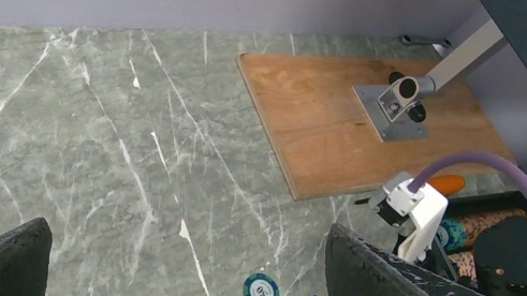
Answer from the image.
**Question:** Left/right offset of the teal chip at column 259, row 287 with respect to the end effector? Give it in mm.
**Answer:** right: 59

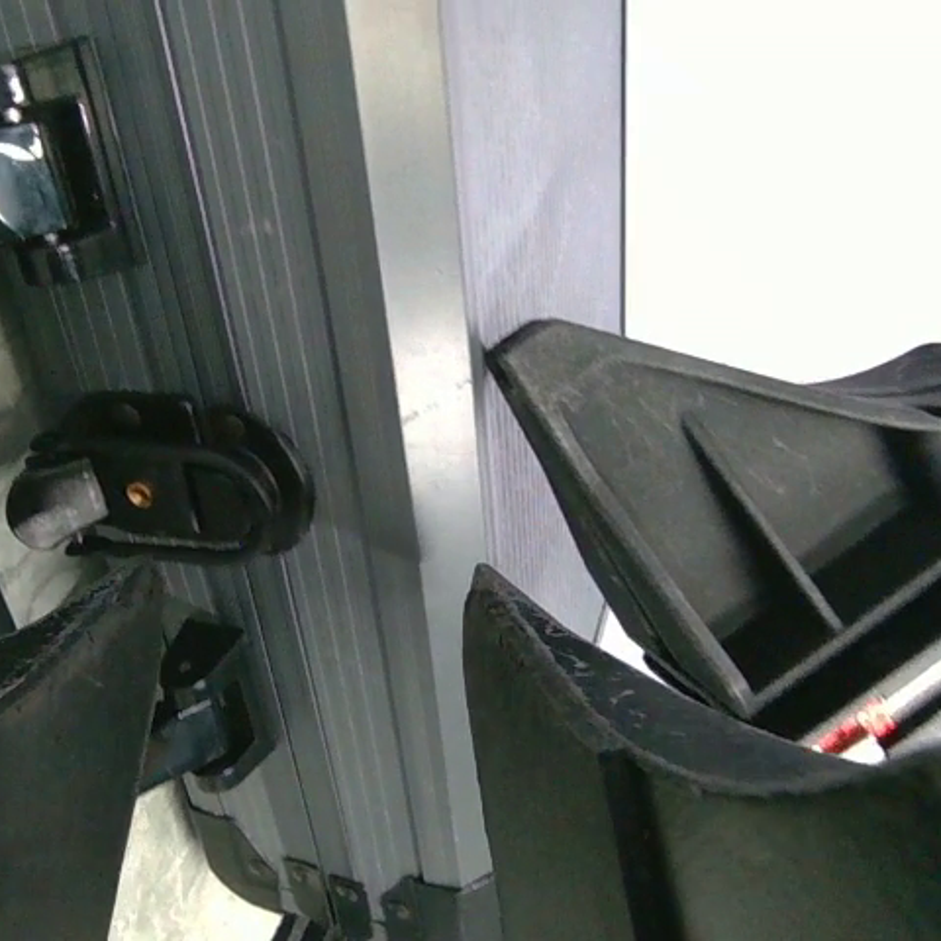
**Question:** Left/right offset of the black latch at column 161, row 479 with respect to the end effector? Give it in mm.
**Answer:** left: 30

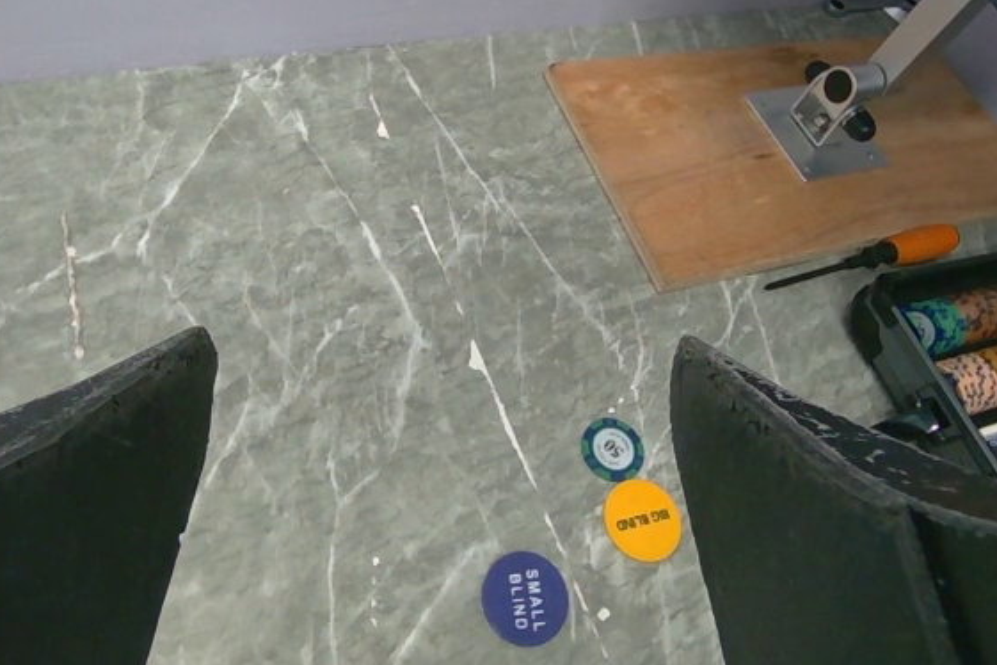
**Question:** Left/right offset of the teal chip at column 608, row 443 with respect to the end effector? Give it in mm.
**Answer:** right: 89

